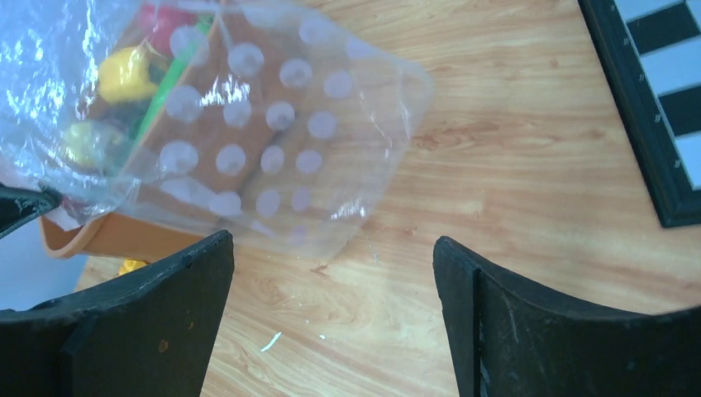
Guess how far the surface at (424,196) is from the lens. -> Roughly 360 millimeters.
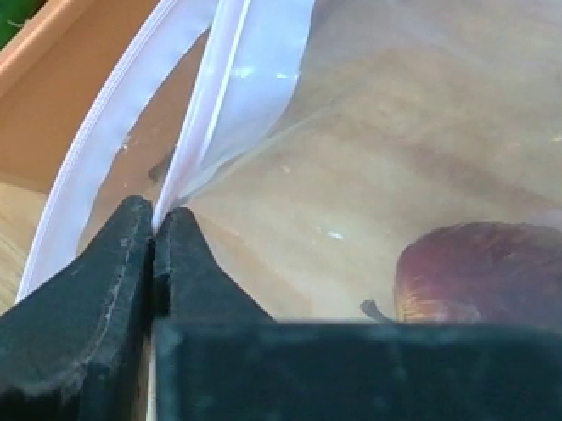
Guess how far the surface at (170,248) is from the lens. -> Roughly 113 millimeters.
